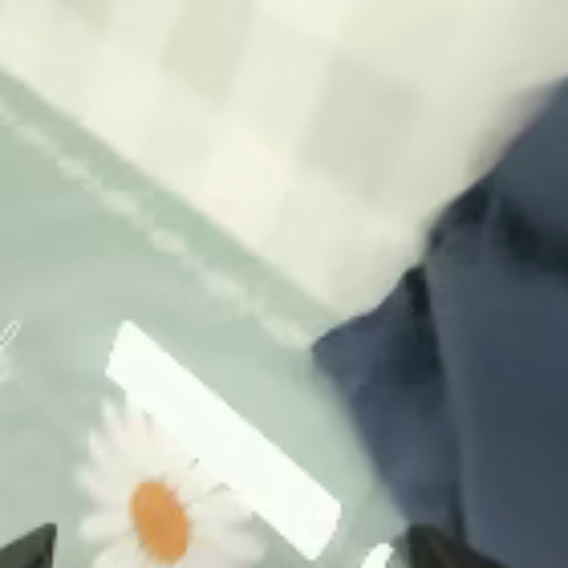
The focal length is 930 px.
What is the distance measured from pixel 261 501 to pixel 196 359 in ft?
0.200

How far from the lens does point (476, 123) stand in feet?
0.895

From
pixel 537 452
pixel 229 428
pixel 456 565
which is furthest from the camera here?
pixel 229 428

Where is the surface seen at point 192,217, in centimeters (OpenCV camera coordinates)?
(-3.5, -2.5, 35.6)

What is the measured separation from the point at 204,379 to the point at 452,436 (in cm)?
11.1

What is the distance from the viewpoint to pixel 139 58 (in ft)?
1.214

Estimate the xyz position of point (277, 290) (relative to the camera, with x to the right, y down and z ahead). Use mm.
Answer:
(-2, 2, 329)

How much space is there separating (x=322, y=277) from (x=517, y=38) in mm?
96

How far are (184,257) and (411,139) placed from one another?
11.1cm

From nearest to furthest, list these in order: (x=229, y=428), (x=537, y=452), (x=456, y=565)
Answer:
(x=456, y=565), (x=537, y=452), (x=229, y=428)

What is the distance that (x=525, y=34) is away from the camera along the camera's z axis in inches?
10.30

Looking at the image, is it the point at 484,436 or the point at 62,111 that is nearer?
the point at 484,436

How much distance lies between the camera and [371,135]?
0.976 feet

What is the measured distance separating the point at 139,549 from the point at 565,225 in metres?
0.237

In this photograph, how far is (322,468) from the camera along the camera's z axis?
1.051 feet

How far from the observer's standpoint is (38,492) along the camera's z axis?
1.465 ft

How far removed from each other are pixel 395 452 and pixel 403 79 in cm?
11.5

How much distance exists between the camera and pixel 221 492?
0.357 m

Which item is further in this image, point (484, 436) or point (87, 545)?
point (87, 545)

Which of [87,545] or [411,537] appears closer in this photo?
[411,537]

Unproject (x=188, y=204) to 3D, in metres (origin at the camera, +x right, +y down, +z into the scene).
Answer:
(-0.036, -0.030, 0.357)

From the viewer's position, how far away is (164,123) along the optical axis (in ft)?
1.190

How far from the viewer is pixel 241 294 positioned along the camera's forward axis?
341 mm
